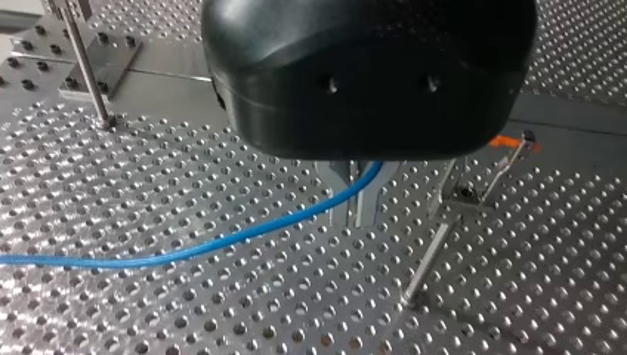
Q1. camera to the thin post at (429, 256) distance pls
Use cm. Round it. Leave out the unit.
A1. 28

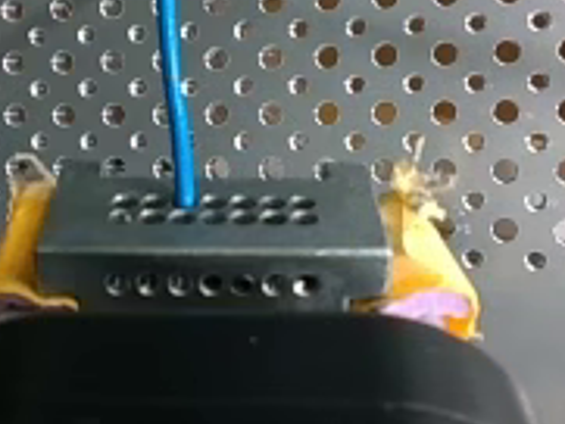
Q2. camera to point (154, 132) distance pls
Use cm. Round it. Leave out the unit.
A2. 34

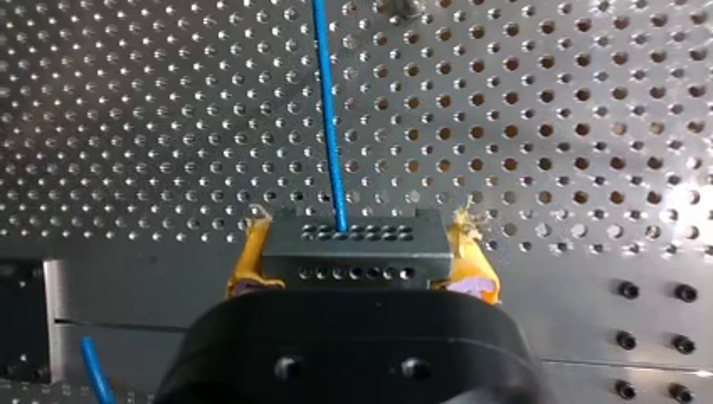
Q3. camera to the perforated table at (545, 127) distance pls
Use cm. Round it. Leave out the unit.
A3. 31

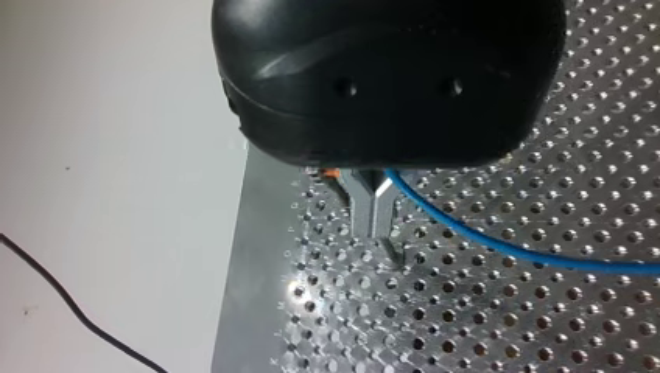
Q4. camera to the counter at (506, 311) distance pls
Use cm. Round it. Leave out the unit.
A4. 32

